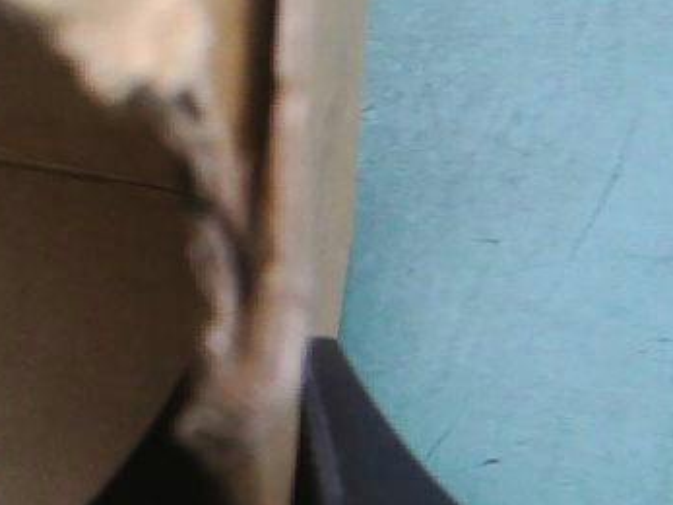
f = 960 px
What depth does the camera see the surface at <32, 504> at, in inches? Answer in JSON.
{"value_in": 8.6}
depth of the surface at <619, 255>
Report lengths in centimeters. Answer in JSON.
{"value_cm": 26.4}
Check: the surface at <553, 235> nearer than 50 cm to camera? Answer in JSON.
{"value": true}
